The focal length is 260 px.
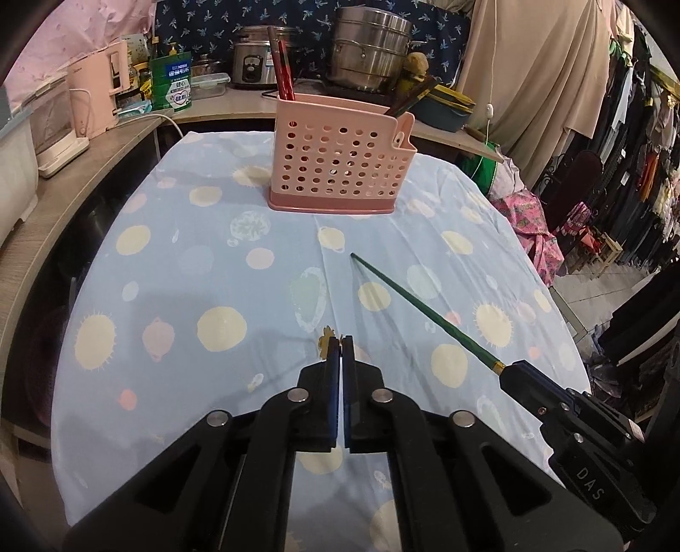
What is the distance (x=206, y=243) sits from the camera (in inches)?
10.54

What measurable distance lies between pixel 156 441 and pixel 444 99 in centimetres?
97.0

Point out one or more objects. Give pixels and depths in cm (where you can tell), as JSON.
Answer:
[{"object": "wooden counter", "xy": [63, 182]}, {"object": "chopstick", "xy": [421, 307]}, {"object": "basket", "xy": [340, 166], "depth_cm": 29.8}, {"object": "flower-shaped bowl", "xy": [326, 339]}]

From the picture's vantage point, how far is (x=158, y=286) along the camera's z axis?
22.2cm

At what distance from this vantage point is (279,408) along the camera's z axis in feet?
0.23

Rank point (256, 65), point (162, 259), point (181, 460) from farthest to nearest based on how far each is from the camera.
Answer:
1. point (256, 65)
2. point (162, 259)
3. point (181, 460)

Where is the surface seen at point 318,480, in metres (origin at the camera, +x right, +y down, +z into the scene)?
(-0.017, 0.153, 0.152)

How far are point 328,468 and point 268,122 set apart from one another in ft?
2.33

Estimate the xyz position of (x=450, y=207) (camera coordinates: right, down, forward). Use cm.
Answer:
(19.8, -12.4, 43.1)

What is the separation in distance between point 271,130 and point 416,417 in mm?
711

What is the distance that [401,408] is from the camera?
72 mm

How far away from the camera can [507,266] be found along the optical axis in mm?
357

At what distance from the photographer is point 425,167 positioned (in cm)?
52.7

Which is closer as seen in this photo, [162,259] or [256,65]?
[162,259]

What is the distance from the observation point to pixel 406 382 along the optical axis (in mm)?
217

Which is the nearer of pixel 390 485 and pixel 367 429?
pixel 367 429

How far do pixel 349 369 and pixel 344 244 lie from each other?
22.3 centimetres

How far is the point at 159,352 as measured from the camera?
0.18 metres
